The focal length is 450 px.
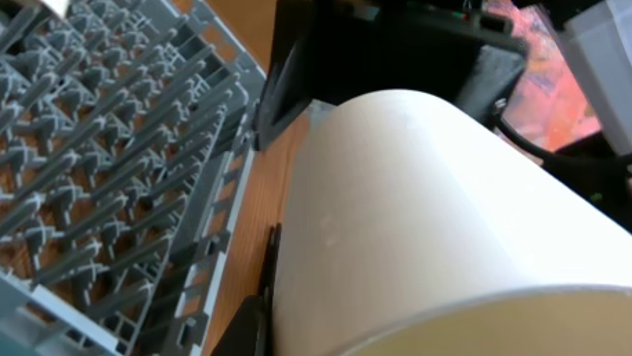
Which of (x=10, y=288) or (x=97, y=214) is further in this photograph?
(x=97, y=214)

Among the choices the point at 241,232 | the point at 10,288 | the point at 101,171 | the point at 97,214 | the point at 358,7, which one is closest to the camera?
the point at 358,7

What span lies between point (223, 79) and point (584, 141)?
47.9 cm

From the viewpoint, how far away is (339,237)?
3.43 inches

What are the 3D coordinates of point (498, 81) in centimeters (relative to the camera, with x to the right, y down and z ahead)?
(7.8, -4.2, 19.9)

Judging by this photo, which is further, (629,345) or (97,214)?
(97,214)

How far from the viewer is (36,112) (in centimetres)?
41.1

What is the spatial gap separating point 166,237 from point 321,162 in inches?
11.70

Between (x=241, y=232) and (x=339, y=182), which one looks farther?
(x=241, y=232)

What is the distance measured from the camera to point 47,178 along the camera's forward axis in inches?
13.41

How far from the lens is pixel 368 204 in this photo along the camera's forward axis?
0.090m

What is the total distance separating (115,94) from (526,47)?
0.361 m

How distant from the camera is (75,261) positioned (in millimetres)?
322

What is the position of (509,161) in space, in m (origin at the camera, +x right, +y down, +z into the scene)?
(0.039, -0.003, 0.094)

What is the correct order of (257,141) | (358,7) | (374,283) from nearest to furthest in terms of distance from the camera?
1. (374,283)
2. (257,141)
3. (358,7)

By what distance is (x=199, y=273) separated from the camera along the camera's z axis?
0.422 metres

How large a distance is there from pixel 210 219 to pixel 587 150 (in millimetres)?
359

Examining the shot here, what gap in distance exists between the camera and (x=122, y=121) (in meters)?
0.510

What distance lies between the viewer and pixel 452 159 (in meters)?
0.094

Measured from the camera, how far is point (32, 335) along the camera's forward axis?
0.286 m

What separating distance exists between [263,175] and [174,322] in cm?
37.9

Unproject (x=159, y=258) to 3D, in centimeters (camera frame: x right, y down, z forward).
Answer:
(-16.4, 8.4, 46.2)

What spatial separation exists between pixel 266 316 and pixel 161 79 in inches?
22.03
